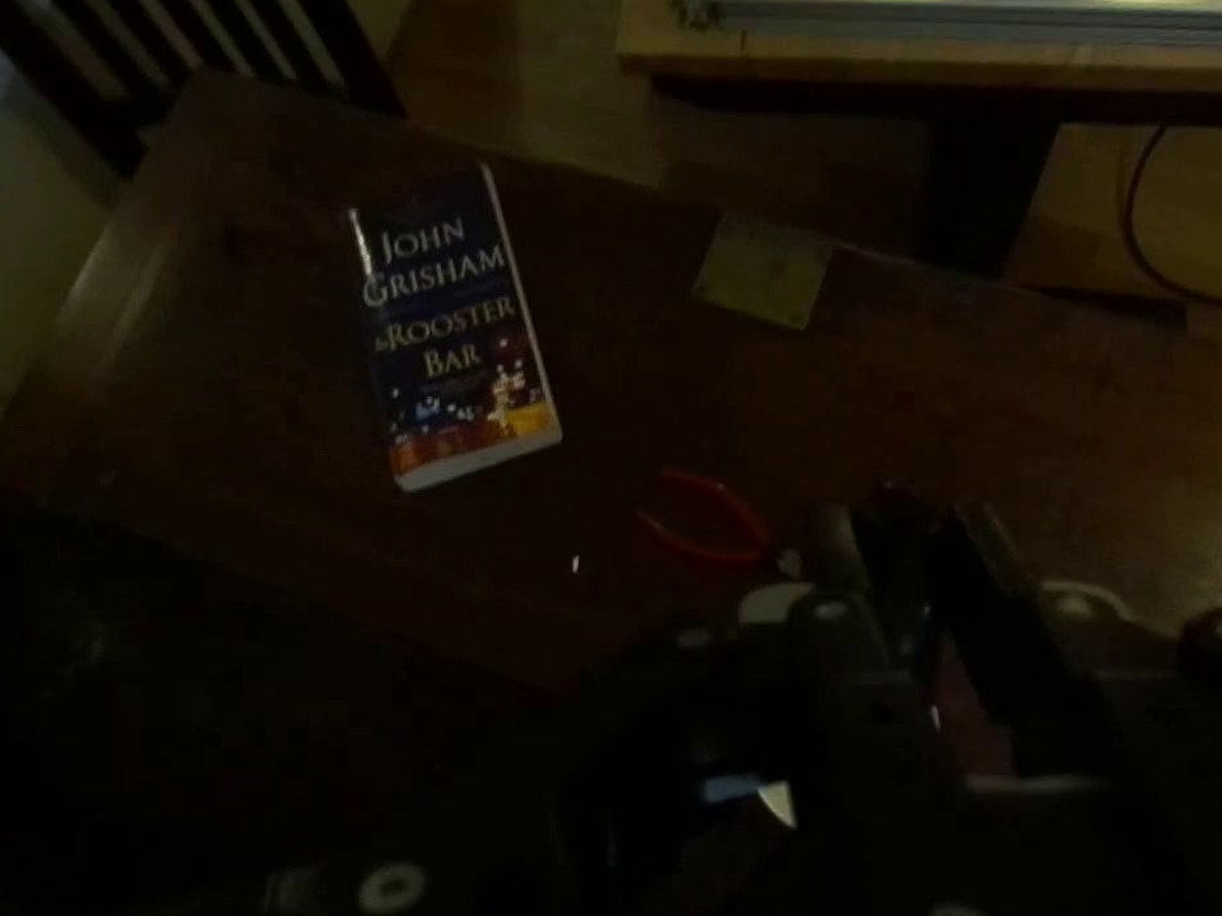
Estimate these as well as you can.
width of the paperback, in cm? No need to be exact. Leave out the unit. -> 10
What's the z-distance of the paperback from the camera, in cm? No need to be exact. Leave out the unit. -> 61
